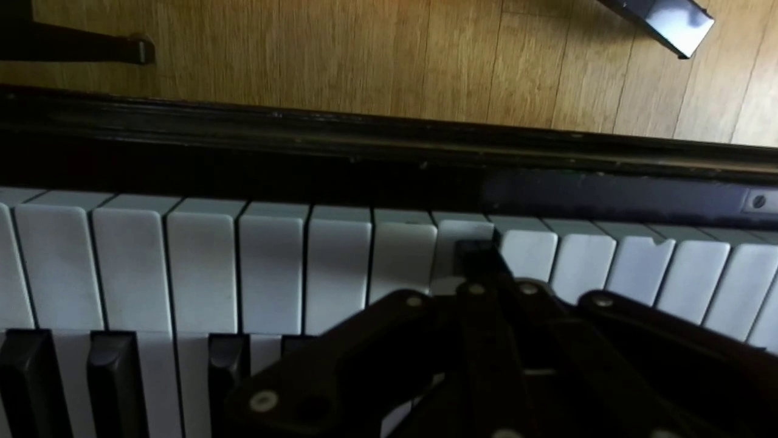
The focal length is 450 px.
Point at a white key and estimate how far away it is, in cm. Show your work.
Position in the image: (338, 225)
Endpoints: (307, 269), (367, 273)
Size in the image = sqrt((367 - 307)**2 + (273 - 269)**2) = 60 px
Actual size ~ 2.2 cm
Distance = focal length * actual size / size in the image = 450 * 2.2 / 60 = 16.5 cm
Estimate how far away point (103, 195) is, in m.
0.156
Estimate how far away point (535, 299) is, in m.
0.122
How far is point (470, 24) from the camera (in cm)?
81.2
